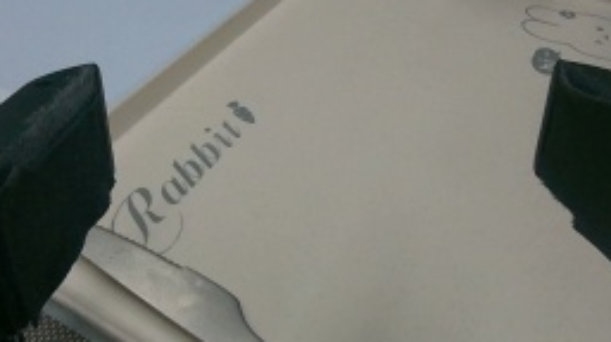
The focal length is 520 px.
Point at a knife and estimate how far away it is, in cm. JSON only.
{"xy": [184, 295], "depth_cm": 18.9}
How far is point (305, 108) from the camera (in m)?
0.275
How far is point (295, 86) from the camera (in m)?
0.290
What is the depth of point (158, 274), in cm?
19.5
